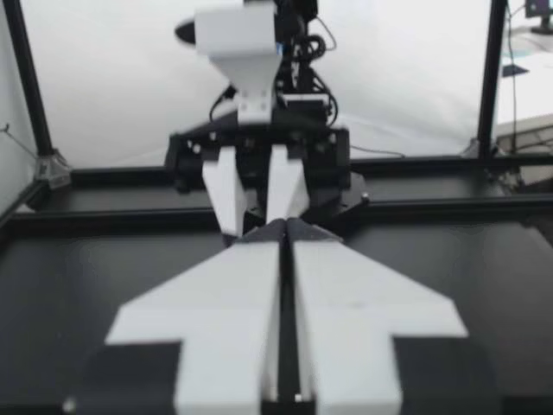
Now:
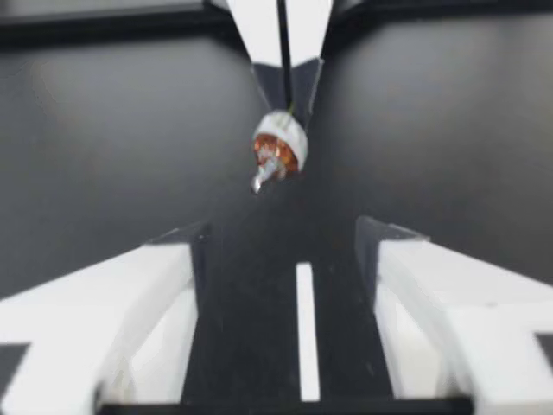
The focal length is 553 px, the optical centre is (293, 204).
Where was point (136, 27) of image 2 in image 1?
[176, 221]
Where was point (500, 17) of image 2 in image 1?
[455, 224]
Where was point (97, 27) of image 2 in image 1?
[146, 220]
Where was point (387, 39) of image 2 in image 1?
[369, 236]
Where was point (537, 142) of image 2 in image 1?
[479, 313]
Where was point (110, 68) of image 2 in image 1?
[155, 250]
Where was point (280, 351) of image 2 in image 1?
out of view
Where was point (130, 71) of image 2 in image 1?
[171, 253]
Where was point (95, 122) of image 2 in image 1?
[143, 289]
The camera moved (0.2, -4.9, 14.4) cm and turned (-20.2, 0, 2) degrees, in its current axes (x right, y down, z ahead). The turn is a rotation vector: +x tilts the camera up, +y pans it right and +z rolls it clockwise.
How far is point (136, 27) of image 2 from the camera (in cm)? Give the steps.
In image 1: (176, 221)
Lens distortion: small
Without the rotation = (176, 221) rotated by (20.2, 0, -2) degrees = (167, 24)
Shift in x = 167 - 136 = 31 px
Pixels from centre = 167 - 293 = -126 px
Depth = (focal length × move right - pixels from centre × move ahead) / shift = (553 × 0.2 - (-126) × 14.4) / 31 = (110.6 - (-1814.4)) / 31 = 1925 / 31 = 62.1 cm
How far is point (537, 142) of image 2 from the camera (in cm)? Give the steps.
In image 1: (479, 313)
Lens distortion: small
Without the rotation = (479, 313) rotated by (20.2, 0, -2) degrees = (478, 109)
Shift in x = 478 - 537 = -59 px
Pixels from centre = 478 - 293 = 185 px
Depth = (focal length × move right - pixels from centre × move ahead) / shift = (553 × 0.2 - 185 × 14.4) / (-59) = (110.6 - 2664) / (-59) = -2553.4 / (-59) = 43.3 cm
